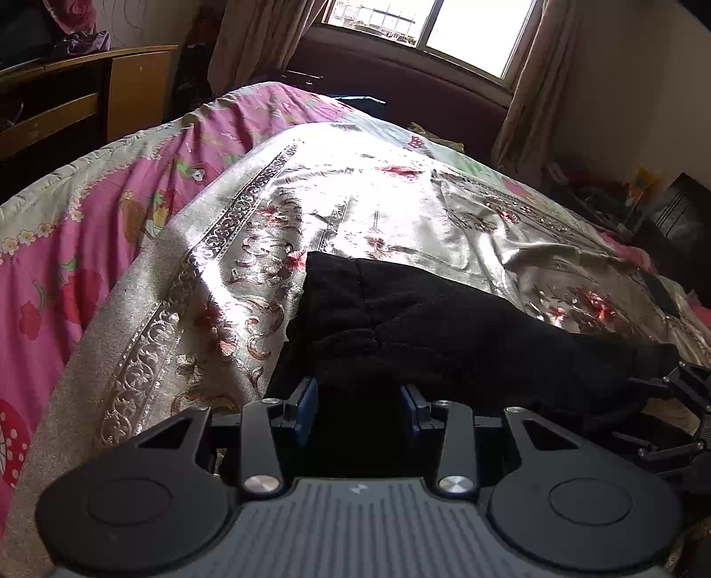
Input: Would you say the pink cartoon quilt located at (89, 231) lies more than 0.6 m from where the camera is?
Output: Nope
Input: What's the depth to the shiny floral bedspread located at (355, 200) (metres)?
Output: 0.442
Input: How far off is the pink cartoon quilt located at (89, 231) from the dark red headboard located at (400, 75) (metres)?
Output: 1.981
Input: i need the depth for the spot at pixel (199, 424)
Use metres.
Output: 0.081
